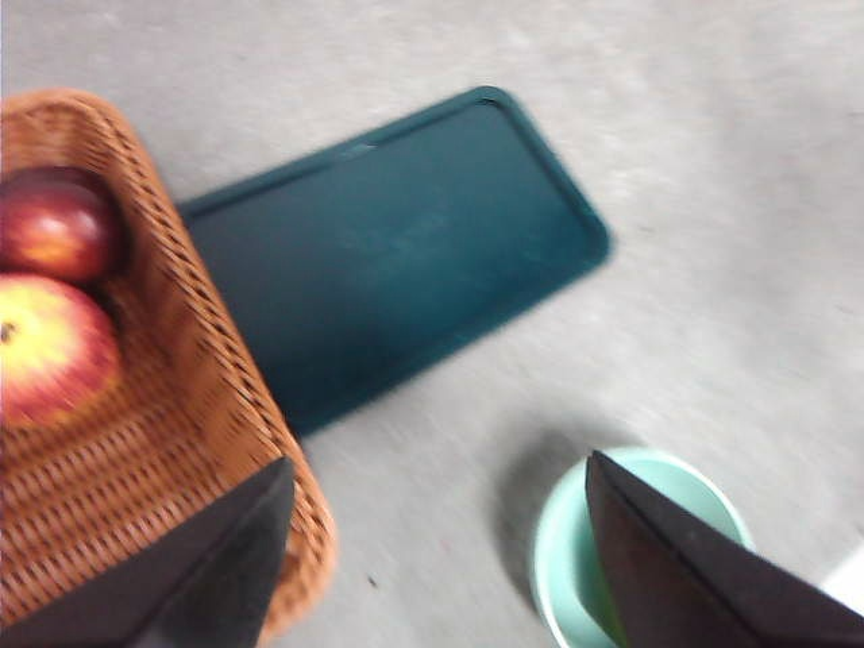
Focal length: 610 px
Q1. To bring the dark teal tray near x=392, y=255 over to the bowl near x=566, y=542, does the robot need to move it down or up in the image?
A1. down

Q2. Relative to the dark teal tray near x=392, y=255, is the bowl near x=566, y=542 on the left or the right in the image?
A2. right

